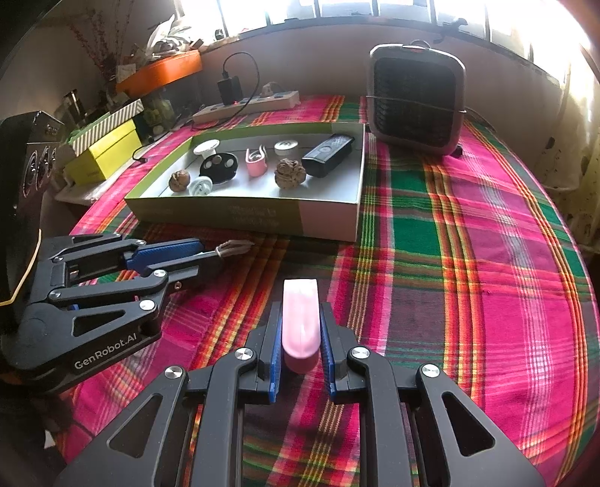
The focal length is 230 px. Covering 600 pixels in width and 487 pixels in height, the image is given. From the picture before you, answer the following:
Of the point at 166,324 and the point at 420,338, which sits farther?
the point at 166,324

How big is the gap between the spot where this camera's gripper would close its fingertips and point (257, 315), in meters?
0.027

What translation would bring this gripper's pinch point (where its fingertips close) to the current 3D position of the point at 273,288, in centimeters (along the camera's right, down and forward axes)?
(-1.7, -1.3, 1.8)

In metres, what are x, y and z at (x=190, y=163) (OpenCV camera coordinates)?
(-0.155, -0.127, 0.291)

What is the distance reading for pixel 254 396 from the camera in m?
0.065

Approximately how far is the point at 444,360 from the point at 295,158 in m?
0.236

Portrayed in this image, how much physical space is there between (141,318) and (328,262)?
0.383 ft

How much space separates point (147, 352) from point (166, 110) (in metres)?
0.635

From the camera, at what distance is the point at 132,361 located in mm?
120

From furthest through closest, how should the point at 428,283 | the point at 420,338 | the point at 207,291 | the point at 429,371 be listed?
1. the point at 207,291
2. the point at 428,283
3. the point at 420,338
4. the point at 429,371

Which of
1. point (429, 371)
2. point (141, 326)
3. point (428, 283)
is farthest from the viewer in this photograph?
point (428, 283)

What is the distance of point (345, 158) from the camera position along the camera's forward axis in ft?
0.765

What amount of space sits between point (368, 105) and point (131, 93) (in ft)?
2.160

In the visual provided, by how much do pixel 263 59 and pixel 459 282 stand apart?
2.151 feet

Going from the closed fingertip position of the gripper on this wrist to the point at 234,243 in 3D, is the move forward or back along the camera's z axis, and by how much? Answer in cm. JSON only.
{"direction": "forward", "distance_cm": 3.0}

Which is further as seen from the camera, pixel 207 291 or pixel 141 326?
pixel 207 291

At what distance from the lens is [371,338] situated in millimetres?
117

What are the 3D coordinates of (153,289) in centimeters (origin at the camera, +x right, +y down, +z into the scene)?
(-7.1, 1.9, 9.6)

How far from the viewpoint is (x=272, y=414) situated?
97 mm

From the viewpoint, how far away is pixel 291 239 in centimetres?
17.2

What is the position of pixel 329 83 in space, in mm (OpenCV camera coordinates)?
(78, -418, 462)

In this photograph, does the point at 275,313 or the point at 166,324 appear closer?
the point at 275,313

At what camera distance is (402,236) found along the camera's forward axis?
0.522 ft

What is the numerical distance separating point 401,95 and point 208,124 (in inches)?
16.52

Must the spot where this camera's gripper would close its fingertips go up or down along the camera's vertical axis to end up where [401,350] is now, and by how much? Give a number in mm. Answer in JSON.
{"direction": "down", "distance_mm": 18}

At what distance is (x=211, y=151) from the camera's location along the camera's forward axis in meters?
0.249

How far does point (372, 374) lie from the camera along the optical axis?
0.066m
